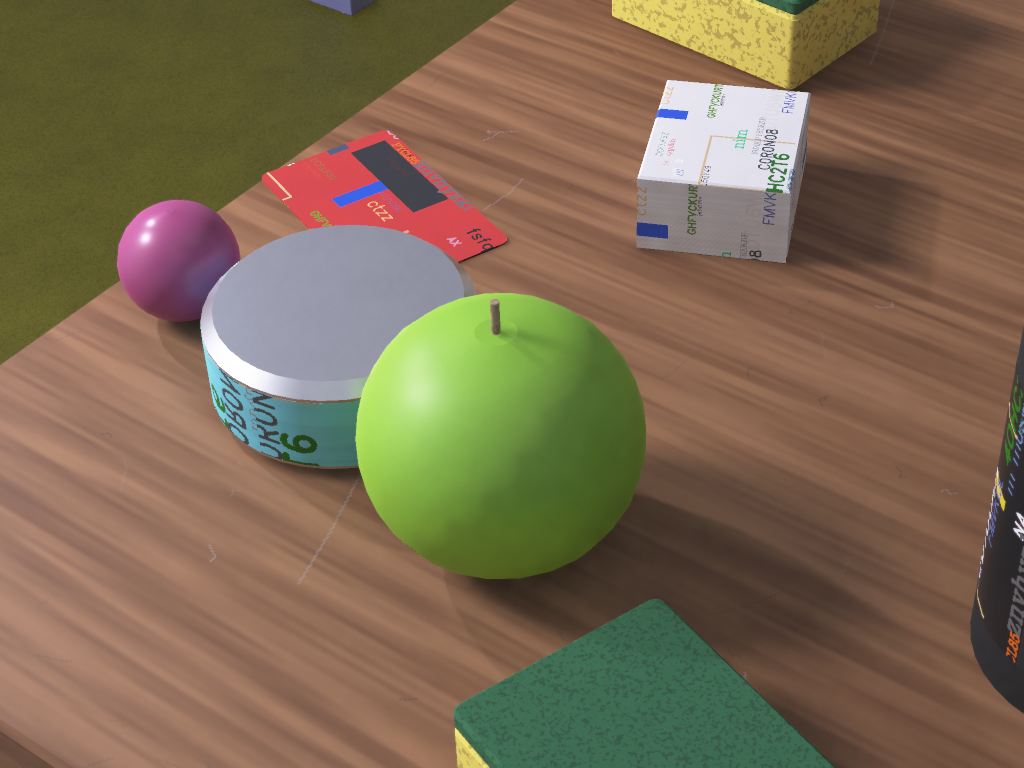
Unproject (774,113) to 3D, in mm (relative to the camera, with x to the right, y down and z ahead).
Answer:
(91, -94, 664)

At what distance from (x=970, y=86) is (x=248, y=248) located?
0.281 m

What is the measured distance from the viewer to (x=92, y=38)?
228.3 centimetres

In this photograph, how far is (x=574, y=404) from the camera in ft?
1.639

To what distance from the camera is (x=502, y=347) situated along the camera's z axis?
504 millimetres

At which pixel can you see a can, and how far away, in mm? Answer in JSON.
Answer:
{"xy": [316, 333], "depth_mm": 573}

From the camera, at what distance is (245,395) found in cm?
56.6

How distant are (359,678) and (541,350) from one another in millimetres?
101

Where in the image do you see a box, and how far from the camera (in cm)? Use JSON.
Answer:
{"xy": [723, 171], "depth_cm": 63.9}

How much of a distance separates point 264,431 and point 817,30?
28.3 cm

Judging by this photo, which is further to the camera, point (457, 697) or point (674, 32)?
point (674, 32)

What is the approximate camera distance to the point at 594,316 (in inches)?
24.82

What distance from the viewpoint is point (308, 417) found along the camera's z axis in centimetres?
56.0

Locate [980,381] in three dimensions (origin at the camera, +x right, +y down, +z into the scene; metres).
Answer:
(0.146, -0.001, 0.599)

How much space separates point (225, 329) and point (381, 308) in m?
0.047

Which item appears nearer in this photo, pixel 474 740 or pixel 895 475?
pixel 474 740

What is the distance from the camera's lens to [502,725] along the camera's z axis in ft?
1.525

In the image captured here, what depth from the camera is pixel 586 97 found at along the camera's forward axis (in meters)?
0.732

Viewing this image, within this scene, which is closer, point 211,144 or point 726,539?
point 726,539
